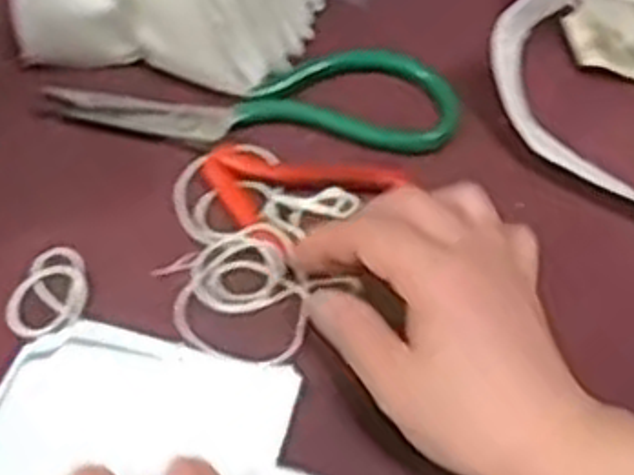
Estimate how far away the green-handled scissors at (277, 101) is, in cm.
54.2
